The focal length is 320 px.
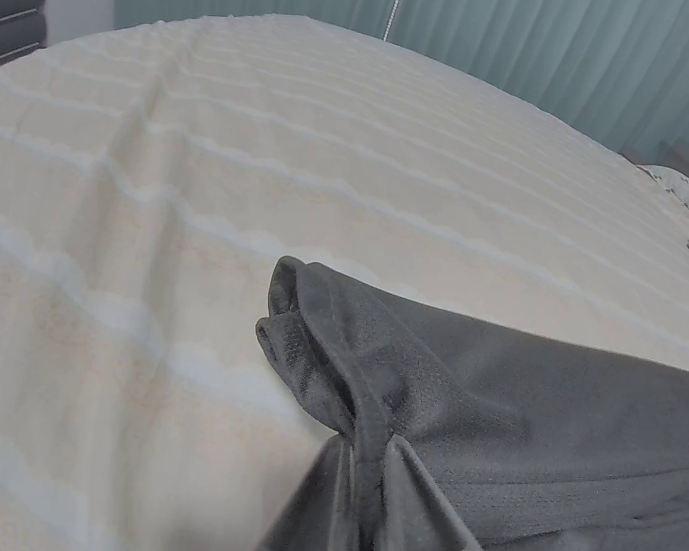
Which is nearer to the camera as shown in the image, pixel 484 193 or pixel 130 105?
pixel 130 105

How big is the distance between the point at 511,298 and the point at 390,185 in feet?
0.419

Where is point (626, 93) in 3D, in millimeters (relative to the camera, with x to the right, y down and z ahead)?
(1335, -880, 1059)

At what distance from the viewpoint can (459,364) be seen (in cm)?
14.0

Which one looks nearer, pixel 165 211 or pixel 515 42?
pixel 165 211

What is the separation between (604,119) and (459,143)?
1512 millimetres

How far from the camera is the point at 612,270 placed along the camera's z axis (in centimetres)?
27.2

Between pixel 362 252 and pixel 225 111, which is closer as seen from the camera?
pixel 362 252

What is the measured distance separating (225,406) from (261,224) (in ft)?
0.347

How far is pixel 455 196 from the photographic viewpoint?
26.9 centimetres

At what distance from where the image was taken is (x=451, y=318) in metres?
0.155

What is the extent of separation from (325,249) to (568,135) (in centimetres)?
98.4

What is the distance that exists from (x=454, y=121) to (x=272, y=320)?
1.462ft

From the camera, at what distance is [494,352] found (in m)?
0.150

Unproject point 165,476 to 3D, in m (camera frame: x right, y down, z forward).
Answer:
(-0.060, 0.066, 0.088)

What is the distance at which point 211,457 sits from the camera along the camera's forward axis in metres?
0.098

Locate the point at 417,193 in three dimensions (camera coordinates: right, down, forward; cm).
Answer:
(6.0, -6.8, 25.4)

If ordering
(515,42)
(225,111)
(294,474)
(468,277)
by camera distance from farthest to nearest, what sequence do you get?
(515,42), (225,111), (468,277), (294,474)

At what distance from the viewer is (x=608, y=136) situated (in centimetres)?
122.9

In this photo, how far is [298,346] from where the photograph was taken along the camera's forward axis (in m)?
0.118

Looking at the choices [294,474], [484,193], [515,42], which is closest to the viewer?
[294,474]

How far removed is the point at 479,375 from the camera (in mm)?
140

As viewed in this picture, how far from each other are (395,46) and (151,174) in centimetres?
109.8
